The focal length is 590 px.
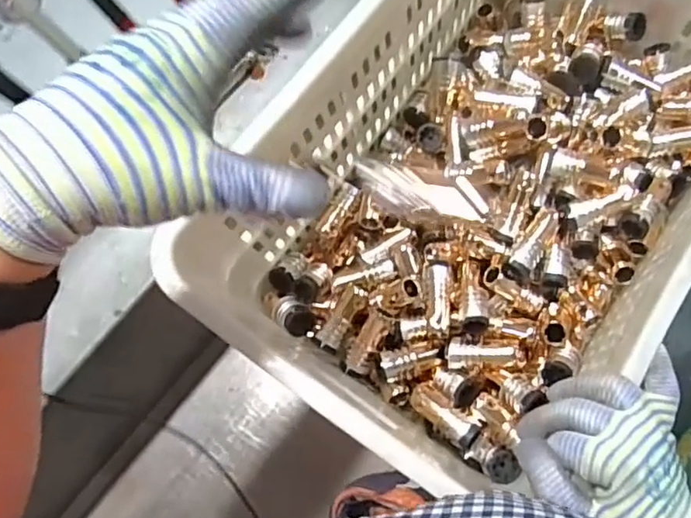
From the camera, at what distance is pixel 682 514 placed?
1.104ft

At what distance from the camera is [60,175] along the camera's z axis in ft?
0.850

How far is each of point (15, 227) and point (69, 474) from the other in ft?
1.573

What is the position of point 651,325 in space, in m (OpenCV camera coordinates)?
(0.219, 0.047, 0.385)

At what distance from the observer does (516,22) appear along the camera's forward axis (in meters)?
0.655

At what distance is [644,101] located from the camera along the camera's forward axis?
21.04 inches

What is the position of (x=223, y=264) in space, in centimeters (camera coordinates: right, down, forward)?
(-10.1, 0.4, 54.2)

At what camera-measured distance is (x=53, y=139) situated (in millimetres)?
260

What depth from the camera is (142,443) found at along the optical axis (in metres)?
0.693

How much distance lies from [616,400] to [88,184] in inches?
12.65

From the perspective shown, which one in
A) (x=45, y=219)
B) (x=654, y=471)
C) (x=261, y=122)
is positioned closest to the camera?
(x=45, y=219)

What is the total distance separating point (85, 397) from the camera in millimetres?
589

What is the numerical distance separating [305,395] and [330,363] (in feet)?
0.558

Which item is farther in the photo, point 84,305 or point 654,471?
point 84,305

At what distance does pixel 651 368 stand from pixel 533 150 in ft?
0.882

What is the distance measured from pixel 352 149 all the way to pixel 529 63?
0.208 metres

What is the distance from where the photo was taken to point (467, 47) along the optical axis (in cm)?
63.5

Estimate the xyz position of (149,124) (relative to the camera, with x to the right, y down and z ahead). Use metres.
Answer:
(-0.081, -0.058, 0.269)

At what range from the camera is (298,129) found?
19.44 inches

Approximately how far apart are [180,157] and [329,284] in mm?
349

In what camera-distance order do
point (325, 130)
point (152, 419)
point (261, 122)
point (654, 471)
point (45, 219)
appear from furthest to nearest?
1. point (152, 419)
2. point (325, 130)
3. point (261, 122)
4. point (654, 471)
5. point (45, 219)

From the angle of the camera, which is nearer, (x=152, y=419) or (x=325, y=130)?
(x=325, y=130)
